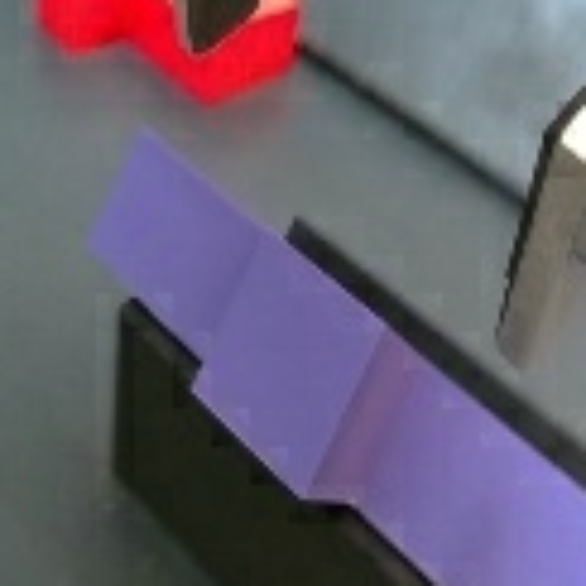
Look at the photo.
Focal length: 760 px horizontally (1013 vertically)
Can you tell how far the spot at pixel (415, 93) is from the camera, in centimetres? 40.4 centimetres
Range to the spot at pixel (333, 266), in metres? 0.256 metres
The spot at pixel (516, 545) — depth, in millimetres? 161 millimetres
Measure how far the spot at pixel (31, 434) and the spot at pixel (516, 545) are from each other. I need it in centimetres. 14.8 centimetres
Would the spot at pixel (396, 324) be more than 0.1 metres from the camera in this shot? yes
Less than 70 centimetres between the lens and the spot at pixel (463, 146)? yes
